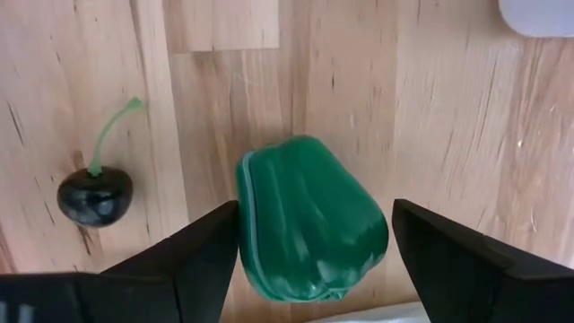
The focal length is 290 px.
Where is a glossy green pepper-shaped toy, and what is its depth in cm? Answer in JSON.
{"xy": [308, 220], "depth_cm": 9.0}
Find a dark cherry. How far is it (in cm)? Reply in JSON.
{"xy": [94, 195], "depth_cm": 10.9}
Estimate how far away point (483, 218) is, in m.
0.122
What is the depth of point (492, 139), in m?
0.114
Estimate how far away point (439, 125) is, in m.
0.114
